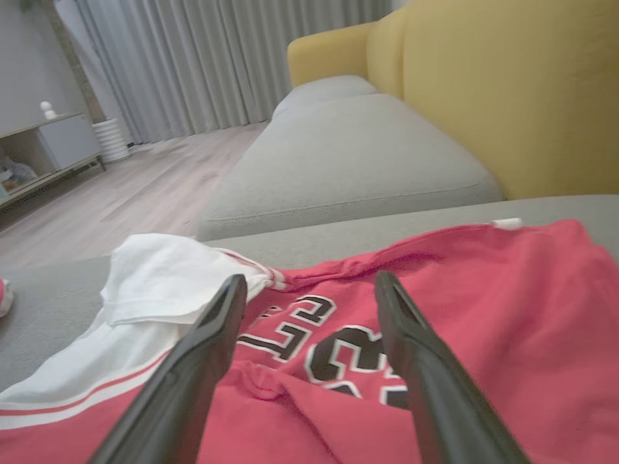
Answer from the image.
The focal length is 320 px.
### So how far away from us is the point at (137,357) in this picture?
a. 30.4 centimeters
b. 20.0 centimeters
b

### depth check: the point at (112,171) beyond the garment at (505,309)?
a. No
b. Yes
b

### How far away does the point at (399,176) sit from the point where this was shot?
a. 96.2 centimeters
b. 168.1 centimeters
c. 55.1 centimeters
c

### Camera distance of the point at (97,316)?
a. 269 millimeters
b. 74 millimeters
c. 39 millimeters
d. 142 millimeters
a

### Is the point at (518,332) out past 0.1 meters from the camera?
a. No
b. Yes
b

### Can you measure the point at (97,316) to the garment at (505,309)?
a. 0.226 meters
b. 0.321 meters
b

